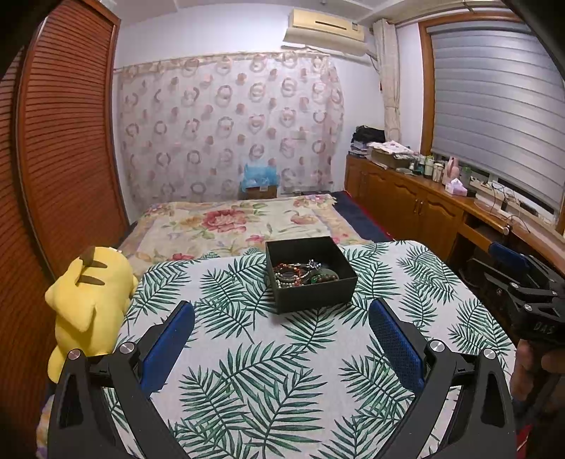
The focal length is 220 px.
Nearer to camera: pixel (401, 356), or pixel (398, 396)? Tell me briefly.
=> Looks like pixel (401, 356).
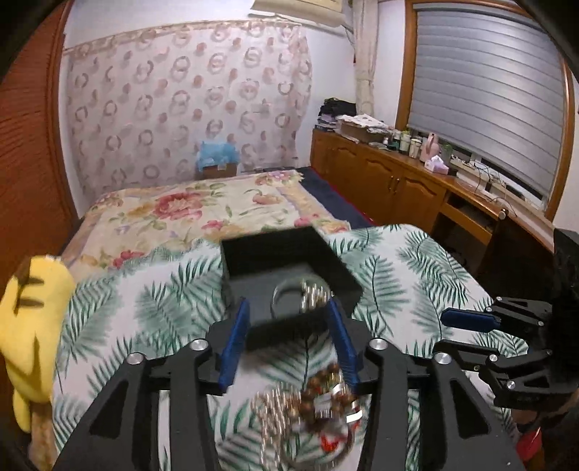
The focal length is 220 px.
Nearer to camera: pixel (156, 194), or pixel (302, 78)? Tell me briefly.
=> Looks like pixel (156, 194).
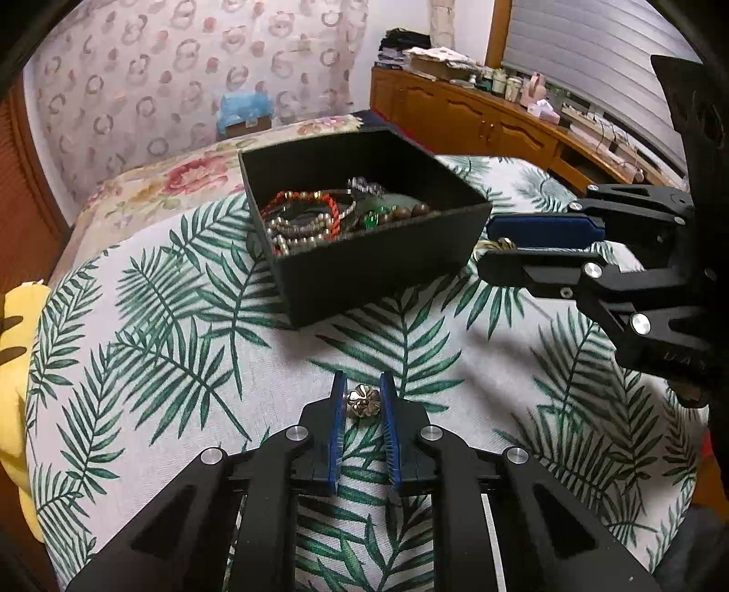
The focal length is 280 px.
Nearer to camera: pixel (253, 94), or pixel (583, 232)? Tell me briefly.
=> Looks like pixel (583, 232).
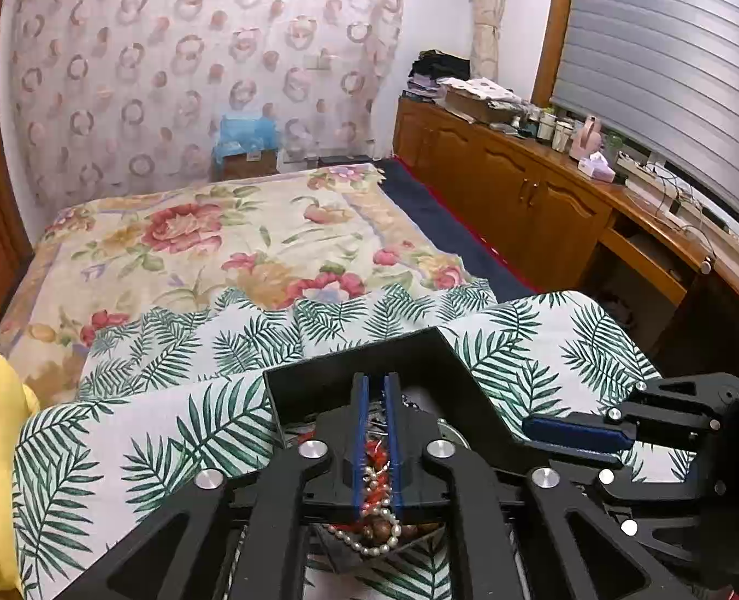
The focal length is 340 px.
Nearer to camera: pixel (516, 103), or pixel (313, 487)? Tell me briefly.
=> Looks like pixel (313, 487).
